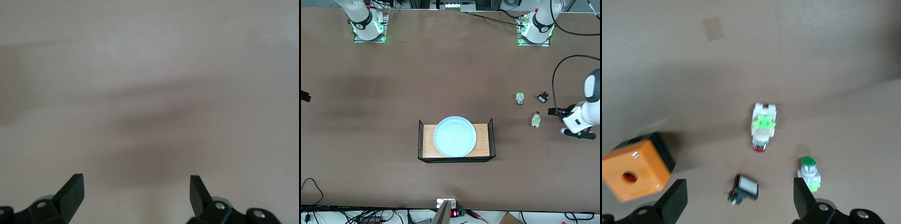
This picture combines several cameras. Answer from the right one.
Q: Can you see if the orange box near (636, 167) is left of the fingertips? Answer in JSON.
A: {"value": true}
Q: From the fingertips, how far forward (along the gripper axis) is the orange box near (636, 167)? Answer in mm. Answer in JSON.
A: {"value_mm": 97}
